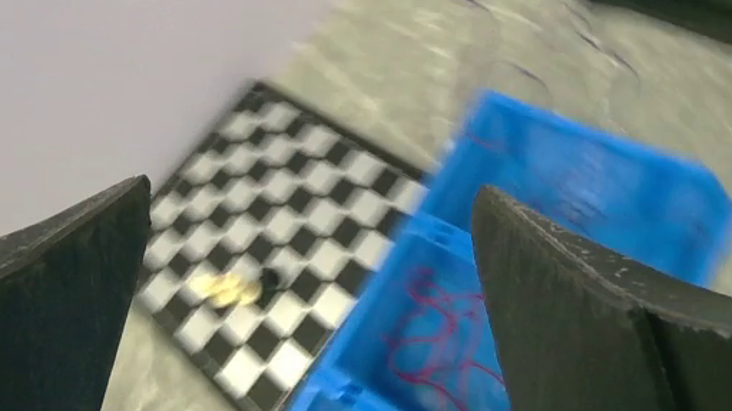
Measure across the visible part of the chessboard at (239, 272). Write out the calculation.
Actual size ≈ 31.2 cm
Edge pixels: (186, 354), (337, 123)
Size in pixels = √((337 − 186)² + (354 − 123)²) = 276 px
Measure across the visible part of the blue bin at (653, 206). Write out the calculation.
Actual size ≈ 24.6 cm
Edge pixels: (452, 151), (729, 248)
Size in pixels = √((729 − 452)² + (248 − 151)²) = 293 px
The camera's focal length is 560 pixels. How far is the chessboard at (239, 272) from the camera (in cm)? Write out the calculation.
Depth = focal length × actual size ÷ size in pixels = 560 × 31.2 ÷ 276 = 63.3 cm
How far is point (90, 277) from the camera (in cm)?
11.2
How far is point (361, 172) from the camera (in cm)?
65.1
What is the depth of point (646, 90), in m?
0.62
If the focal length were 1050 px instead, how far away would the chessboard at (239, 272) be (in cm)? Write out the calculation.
Depth = focal length × actual size ÷ size in pixels = 1050 × 31.2 ÷ 276 = 118.7 cm
